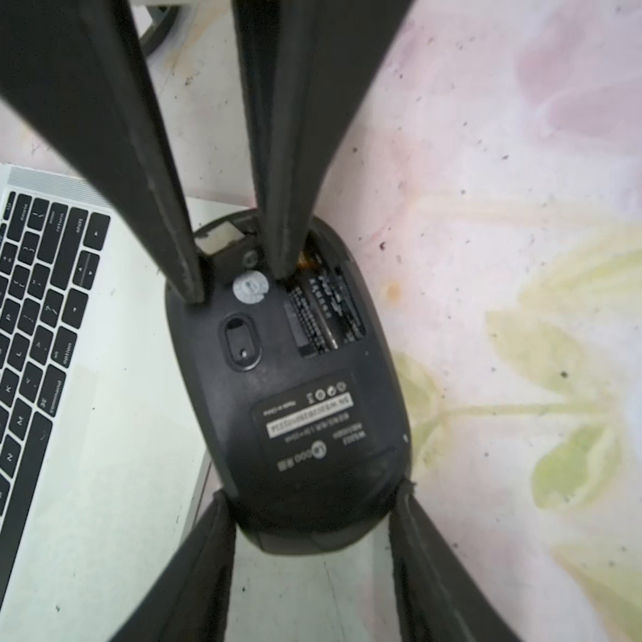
**Question:** sideways move needed to align with the laptop @ <6, 444>? Answer in mm. No need to be exact. Digits only. Use signs: + is left.
**Answer:** +162

**Question:** How far should the end effector advance along its axis to be level with the laptop @ <6, 444>? Answer in mm. No need to be exact. Digits only.
**Answer:** 79

